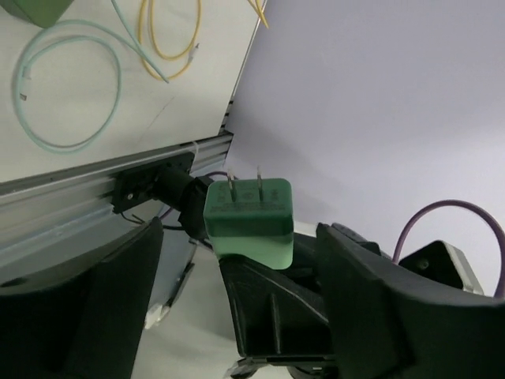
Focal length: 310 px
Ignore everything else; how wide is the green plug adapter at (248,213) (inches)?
1.6 in
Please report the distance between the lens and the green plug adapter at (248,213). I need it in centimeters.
13.8 cm
